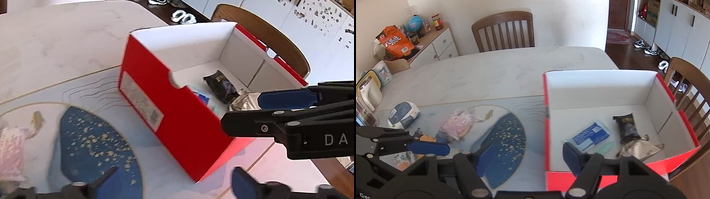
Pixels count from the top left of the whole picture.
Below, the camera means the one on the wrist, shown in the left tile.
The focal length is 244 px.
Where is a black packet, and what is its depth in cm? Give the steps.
Position in the image: (221, 85)
Endpoints: (211, 74), (232, 101)
Size in pixels = sqrt((232 - 211)^2 + (101 - 74)^2) = 34 px
Real size: about 6.4 cm
Depth = focal length * real size / size in pixels = 244 * 6.4 / 34 = 45.9 cm
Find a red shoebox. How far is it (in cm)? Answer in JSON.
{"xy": [179, 117], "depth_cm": 31.0}
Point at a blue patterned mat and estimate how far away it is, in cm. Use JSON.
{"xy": [101, 143], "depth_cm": 32.2}
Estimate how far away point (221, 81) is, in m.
0.457
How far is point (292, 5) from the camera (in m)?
1.635
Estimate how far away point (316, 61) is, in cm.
166.4
